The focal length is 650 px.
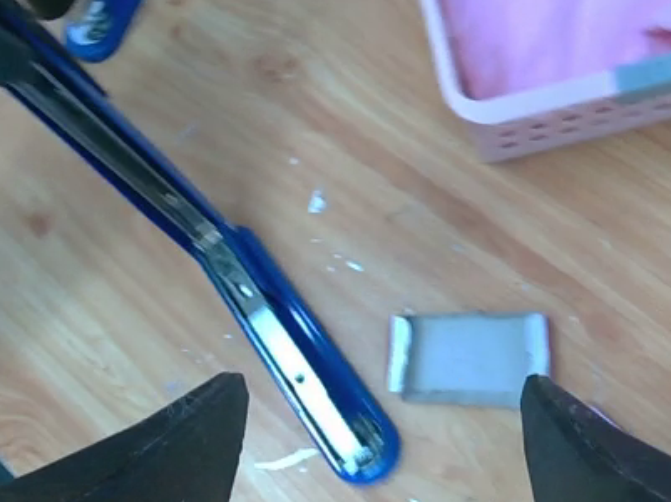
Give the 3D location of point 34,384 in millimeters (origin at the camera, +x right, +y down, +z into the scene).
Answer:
(-172, 77, 388)

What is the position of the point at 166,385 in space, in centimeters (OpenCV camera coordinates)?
(-9.2, 7.4, 36.4)

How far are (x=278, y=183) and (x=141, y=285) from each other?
9.8 centimetres

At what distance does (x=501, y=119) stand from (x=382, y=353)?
137 mm

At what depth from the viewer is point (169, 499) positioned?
0.106 metres

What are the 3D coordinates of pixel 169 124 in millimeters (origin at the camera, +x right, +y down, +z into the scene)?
(-96, -73, 401)

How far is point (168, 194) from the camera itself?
0.319 metres

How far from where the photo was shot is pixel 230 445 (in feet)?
0.460

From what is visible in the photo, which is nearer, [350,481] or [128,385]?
[350,481]

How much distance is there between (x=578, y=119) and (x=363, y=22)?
0.145 m

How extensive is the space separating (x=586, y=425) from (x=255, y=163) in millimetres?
298

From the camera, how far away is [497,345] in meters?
0.314

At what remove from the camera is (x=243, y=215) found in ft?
1.226

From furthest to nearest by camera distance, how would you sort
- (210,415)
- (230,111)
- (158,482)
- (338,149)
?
(230,111) → (338,149) → (210,415) → (158,482)

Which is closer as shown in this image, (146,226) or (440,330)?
(440,330)

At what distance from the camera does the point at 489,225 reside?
13.04 inches

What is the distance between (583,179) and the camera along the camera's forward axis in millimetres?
322

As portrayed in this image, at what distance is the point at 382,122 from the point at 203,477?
0.269 metres

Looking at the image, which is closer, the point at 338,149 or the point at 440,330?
the point at 440,330

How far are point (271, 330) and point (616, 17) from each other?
218 mm

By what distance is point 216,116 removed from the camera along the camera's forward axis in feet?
1.290

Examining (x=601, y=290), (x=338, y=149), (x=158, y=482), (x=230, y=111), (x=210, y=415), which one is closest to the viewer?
(x=158, y=482)

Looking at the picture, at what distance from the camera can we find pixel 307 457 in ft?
1.087
